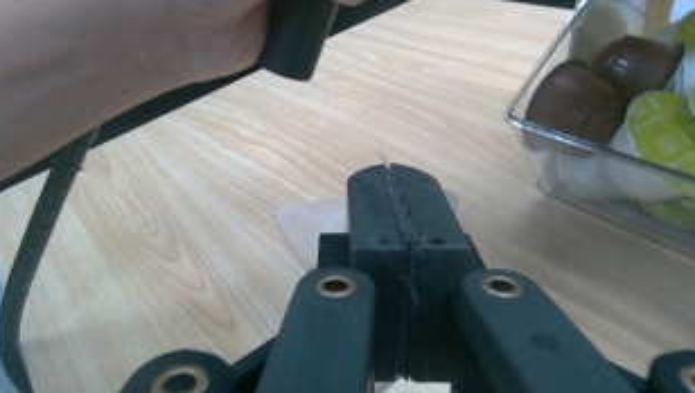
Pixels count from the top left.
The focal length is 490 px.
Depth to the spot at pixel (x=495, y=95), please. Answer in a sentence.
The spot at pixel (x=495, y=95) has a depth from the camera of 0.424 m.

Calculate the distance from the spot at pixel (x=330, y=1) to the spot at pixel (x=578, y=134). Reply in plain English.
Straight-line distance, the spot at pixel (x=330, y=1) to the spot at pixel (x=578, y=134): 0.146 m.

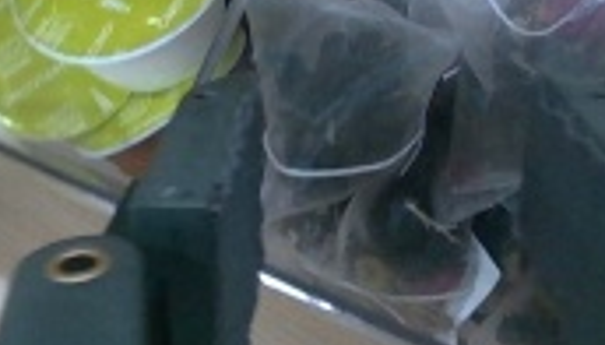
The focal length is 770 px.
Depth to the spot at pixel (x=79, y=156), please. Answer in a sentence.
The spot at pixel (x=79, y=156) has a depth from the camera of 0.199 m.

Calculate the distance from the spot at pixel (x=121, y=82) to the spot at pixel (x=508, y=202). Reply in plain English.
Straight-line distance, the spot at pixel (x=121, y=82) to the spot at pixel (x=508, y=202): 0.096 m.

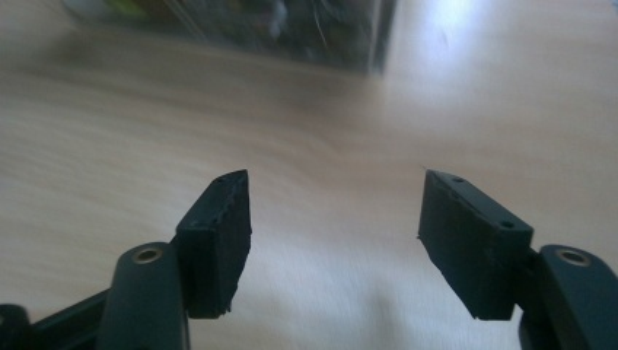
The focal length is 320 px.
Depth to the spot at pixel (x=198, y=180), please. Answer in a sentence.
The spot at pixel (x=198, y=180) has a depth from the camera of 0.170 m.

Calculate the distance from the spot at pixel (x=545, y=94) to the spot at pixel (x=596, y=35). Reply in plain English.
Straight-line distance, the spot at pixel (x=545, y=94) to the spot at pixel (x=596, y=35): 0.095 m.

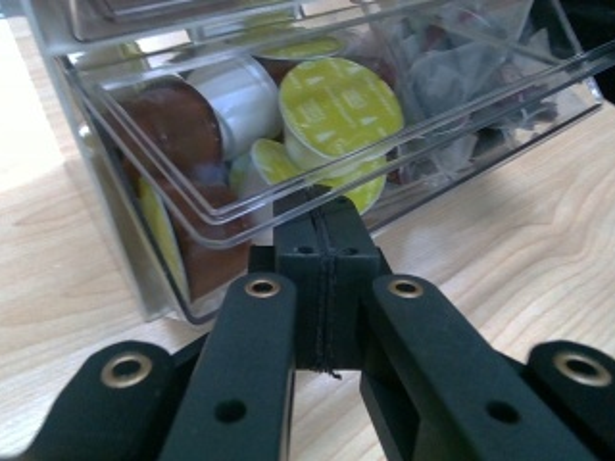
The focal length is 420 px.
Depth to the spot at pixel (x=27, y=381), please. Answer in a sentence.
The spot at pixel (x=27, y=381) has a depth from the camera of 0.177 m.

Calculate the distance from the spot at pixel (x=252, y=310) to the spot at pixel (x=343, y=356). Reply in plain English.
Straight-line distance, the spot at pixel (x=252, y=310) to the spot at pixel (x=343, y=356): 0.030 m.

